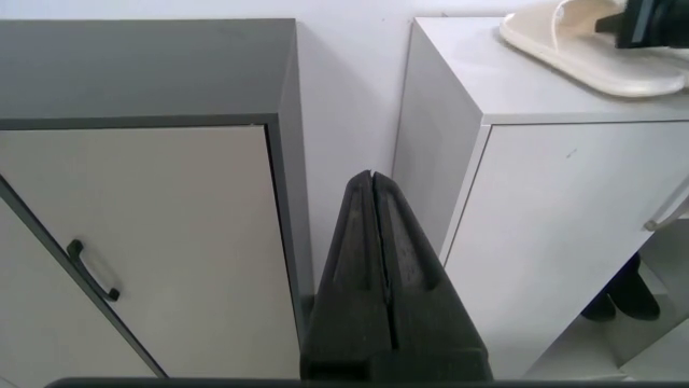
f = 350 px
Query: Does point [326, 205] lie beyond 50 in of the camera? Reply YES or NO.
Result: NO
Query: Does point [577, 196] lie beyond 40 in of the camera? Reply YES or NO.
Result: NO
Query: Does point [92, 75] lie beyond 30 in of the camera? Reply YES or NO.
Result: NO
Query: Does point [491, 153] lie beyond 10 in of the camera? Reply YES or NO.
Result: YES
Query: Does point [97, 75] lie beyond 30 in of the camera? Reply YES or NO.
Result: NO
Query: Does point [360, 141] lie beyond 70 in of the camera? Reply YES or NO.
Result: NO
